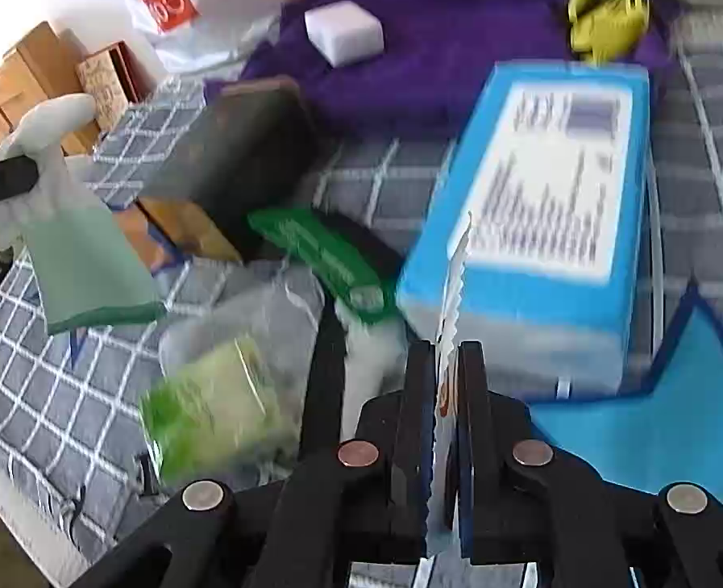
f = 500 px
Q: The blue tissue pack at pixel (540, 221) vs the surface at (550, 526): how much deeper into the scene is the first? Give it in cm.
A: 12
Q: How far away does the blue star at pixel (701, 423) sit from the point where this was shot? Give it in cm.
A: 16
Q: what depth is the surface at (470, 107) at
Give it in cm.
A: 29
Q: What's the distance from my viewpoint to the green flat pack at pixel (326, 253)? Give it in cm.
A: 26
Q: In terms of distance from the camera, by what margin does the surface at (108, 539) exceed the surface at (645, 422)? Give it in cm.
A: 6
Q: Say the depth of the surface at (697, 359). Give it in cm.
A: 18
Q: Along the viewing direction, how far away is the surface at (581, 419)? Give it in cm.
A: 19
